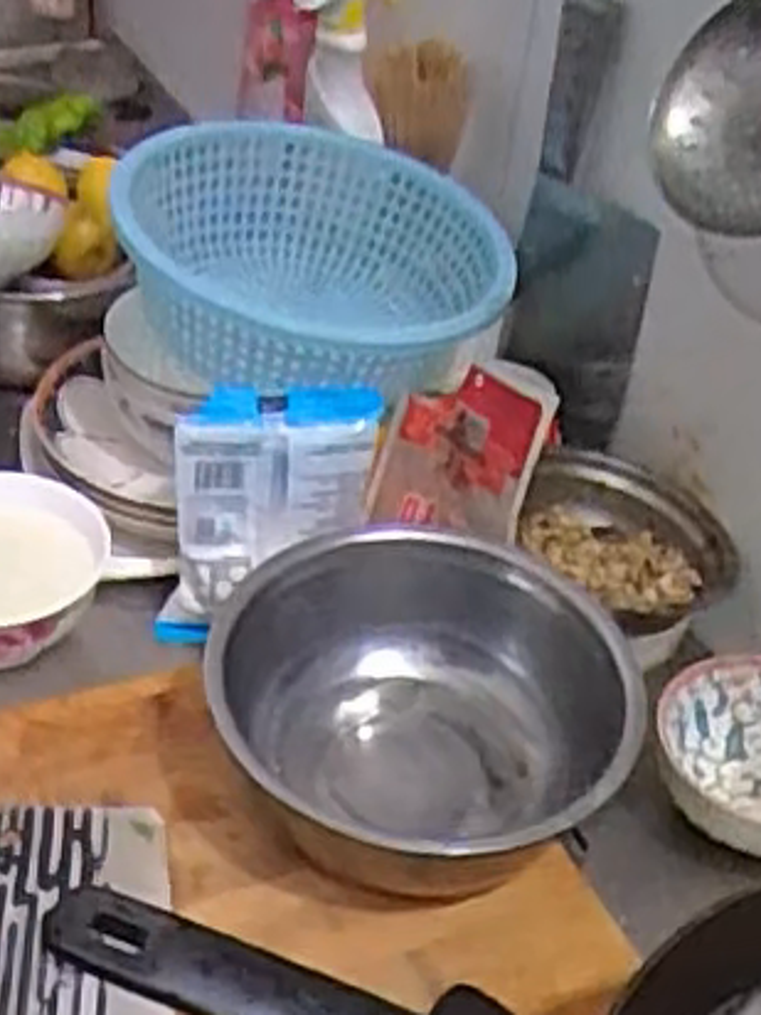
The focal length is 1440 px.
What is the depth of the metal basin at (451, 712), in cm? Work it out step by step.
Edges: (204, 698), (648, 698)
Physical span ≈ 21.9 cm
Span in the image = 648 − 204 = 444 px
Depth = focal length × physical span / span in the image = 1440 × 21.9 / 444 = 71.0 cm
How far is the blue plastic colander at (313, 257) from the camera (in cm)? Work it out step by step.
Edges: (118, 242), (516, 257)
Physical span ≈ 23.7 cm
Span in the image = √((516 − 118)² + (257 − 242)²) = 398 px
Depth = focal length × physical span / span in the image = 1440 × 23.7 / 398 = 85.7 cm
